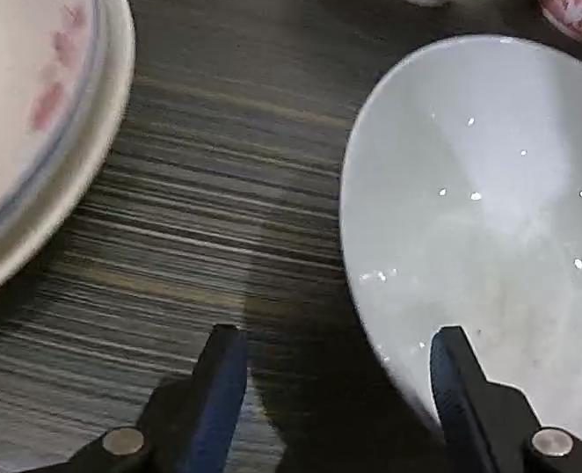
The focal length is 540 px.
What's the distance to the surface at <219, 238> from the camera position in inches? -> 6.8 inches
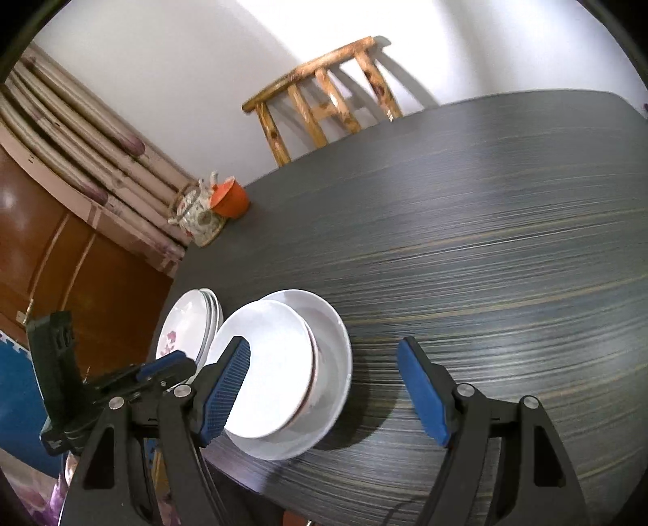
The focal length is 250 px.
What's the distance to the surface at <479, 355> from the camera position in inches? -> 6.2 inches
